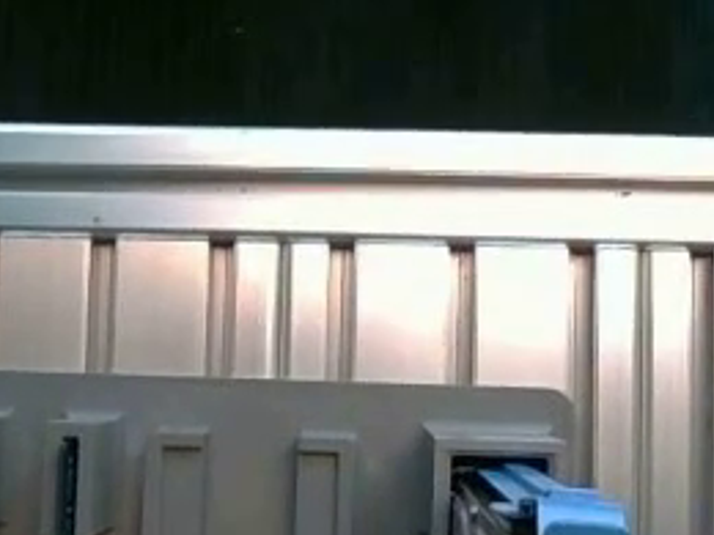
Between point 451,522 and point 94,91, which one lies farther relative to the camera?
point 94,91

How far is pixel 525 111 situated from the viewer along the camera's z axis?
1.16m

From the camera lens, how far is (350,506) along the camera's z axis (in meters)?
0.34

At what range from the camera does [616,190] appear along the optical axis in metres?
0.36

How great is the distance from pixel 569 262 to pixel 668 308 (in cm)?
3.6

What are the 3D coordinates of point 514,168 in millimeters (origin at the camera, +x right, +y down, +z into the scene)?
(52, -33, 361)

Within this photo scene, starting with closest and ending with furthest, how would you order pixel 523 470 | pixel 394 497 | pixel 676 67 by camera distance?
pixel 523 470, pixel 394 497, pixel 676 67

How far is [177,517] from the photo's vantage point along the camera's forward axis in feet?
1.11

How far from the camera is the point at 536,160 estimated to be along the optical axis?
0.36m

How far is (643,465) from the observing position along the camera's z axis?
1.156 feet

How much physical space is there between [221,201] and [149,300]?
40 mm

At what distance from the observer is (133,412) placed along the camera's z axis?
347mm

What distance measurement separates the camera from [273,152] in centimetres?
36.2

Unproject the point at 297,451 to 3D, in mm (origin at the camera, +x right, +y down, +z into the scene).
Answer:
(-18, 58, 340)

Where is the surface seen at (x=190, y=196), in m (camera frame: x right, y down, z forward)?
(-0.055, -0.024, 0.363)

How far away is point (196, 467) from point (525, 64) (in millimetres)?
900

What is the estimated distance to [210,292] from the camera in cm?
36.1

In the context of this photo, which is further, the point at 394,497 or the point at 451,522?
the point at 394,497

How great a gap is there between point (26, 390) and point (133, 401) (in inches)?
1.38

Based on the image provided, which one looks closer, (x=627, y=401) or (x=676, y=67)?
(x=627, y=401)

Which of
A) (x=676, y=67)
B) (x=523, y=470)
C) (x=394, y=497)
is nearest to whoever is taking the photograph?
(x=523, y=470)

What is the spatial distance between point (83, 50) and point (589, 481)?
95.9cm

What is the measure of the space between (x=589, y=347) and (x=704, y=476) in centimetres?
5.6
